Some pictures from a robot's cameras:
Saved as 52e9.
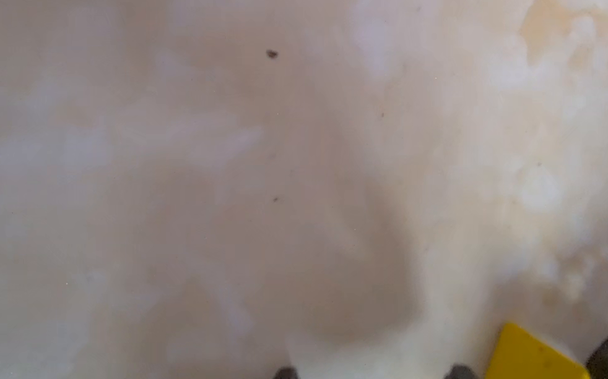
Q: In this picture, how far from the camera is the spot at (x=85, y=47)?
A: 8.8 cm
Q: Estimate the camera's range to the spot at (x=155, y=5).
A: 8.9 cm
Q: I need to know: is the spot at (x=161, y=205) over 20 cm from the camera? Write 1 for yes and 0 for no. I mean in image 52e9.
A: 0
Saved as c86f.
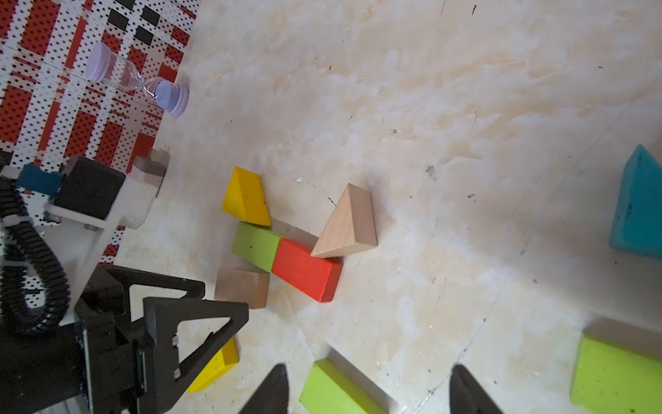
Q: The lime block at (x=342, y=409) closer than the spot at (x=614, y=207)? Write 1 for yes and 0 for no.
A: 0
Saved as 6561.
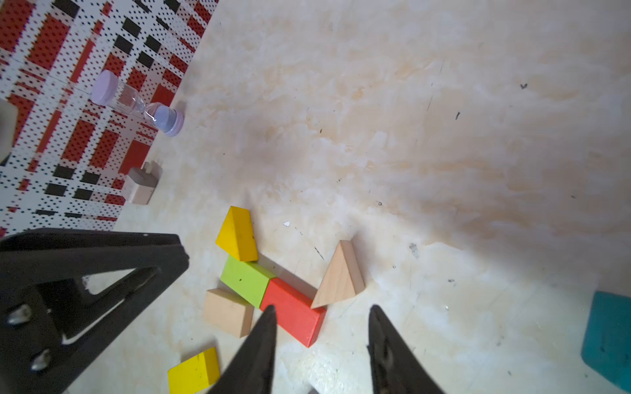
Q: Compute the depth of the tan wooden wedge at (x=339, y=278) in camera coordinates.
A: 17.3 cm
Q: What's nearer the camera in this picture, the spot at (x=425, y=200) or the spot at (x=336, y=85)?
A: The spot at (x=425, y=200)
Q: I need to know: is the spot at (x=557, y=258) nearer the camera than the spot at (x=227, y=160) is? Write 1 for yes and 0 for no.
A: 1
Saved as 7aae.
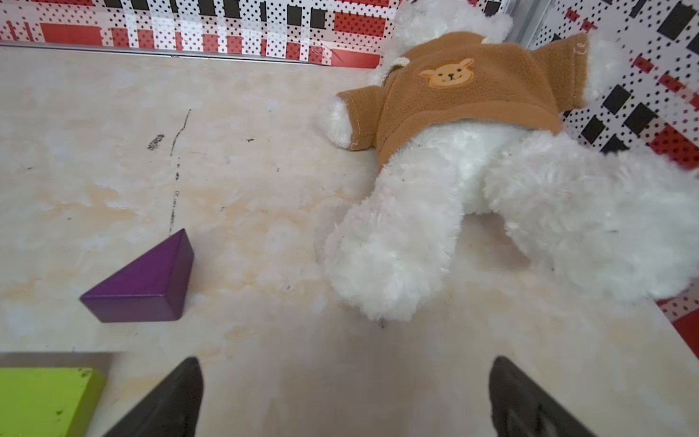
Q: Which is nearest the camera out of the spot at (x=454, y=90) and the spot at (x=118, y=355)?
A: The spot at (x=118, y=355)
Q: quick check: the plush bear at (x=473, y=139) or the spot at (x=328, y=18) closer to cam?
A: The plush bear at (x=473, y=139)
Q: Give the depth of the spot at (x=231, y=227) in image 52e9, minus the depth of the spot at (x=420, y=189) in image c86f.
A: -10.7 cm
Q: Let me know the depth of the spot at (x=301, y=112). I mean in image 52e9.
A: 9.7 cm
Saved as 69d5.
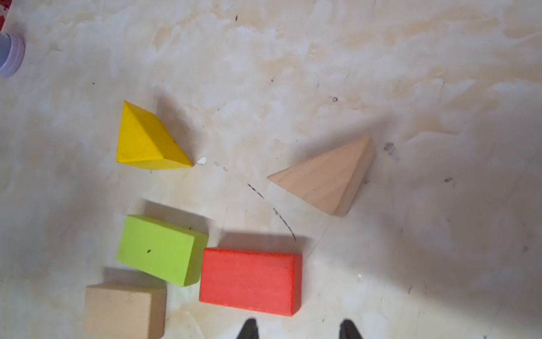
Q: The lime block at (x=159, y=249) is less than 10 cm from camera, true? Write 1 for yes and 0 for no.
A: 0
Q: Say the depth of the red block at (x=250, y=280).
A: 16.2 cm
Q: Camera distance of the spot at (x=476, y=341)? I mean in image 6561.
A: 15.3 cm
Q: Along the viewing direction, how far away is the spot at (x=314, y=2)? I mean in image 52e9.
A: 9.5 cm
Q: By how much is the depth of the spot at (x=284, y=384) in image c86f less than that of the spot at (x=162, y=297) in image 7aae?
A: 7.2 cm
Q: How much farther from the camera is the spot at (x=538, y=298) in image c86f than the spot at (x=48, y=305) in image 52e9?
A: 5.7 cm
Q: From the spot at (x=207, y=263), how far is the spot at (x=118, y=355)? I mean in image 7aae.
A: 6.3 cm
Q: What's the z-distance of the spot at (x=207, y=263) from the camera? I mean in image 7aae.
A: 20.8 cm
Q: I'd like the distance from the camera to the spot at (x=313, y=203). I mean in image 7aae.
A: 25.1 cm
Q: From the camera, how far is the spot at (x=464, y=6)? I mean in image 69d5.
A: 15.4 cm
